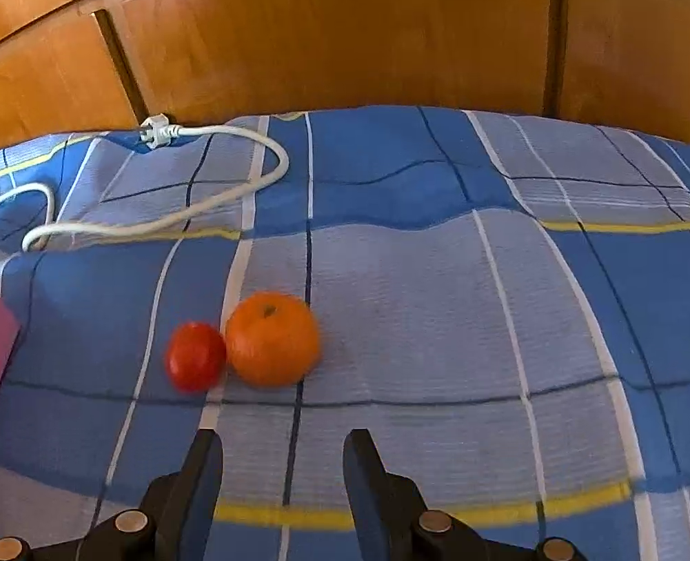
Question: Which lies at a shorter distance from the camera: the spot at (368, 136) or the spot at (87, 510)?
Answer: Looks like the spot at (87, 510).

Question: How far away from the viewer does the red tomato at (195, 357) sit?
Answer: Approximately 0.160 m.

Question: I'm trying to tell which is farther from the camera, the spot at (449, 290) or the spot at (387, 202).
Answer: That's the spot at (387, 202).

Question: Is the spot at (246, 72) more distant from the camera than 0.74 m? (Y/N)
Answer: N

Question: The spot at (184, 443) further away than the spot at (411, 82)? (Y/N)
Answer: N

